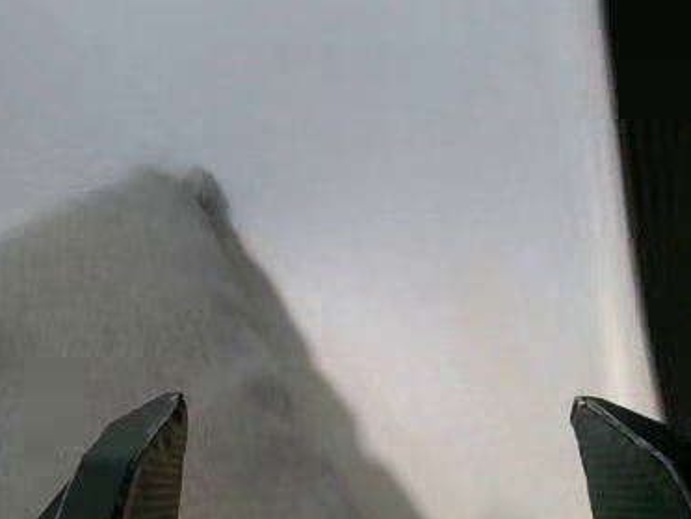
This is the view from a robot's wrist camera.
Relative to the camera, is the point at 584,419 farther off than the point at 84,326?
no
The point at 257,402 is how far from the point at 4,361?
about 0.085 m
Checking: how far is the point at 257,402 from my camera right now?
about 0.230 m
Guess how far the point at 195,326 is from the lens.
about 0.243 m
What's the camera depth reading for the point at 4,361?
about 0.240 m
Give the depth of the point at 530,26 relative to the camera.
about 0.265 m
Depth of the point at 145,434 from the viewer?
about 0.090 m
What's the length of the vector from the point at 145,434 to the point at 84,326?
about 0.164 m
